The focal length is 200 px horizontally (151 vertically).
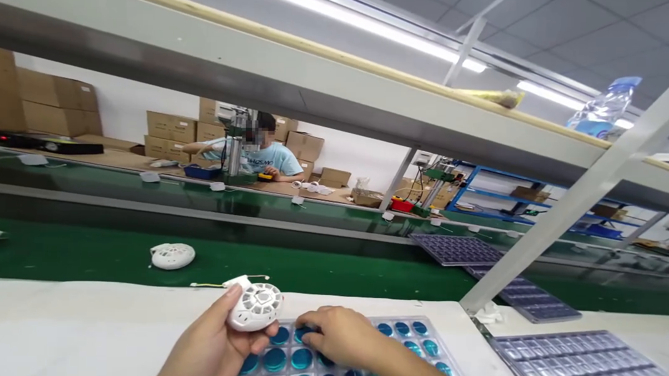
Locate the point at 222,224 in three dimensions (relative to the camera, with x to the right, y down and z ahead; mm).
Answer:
(-601, 262, 1072)

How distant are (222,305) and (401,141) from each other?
906 mm

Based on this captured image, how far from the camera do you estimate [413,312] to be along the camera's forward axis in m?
0.371

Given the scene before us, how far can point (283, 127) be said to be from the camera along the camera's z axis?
2.305m

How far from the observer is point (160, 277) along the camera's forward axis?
39.9 cm

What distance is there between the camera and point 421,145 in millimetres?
907

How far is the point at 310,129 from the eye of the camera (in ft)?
9.652

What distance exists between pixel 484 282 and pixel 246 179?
1.062 meters

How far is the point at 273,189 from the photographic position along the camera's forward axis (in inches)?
41.41

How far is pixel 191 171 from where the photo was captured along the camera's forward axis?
1.014 m

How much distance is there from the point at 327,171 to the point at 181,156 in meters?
1.869

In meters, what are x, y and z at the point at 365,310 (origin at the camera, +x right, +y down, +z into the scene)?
(0.061, 0.319, 0.354)

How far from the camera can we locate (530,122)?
26.4 cm

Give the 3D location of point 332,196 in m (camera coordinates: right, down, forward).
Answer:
(-0.013, 0.069, 1.154)

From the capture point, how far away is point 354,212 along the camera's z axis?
3.703 ft

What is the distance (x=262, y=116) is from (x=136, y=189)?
67.3 centimetres
